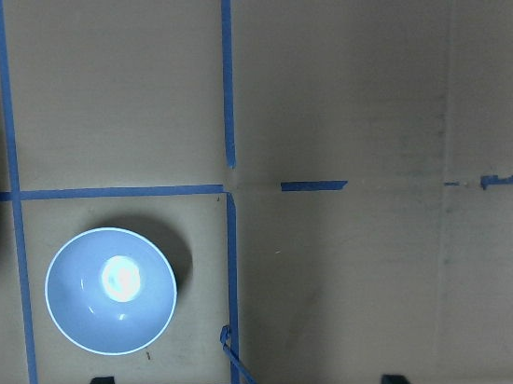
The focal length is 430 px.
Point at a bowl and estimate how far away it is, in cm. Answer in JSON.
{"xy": [109, 283], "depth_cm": 49.1}
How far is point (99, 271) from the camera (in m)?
0.487
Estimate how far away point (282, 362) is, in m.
0.511
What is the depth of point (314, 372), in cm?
51.3
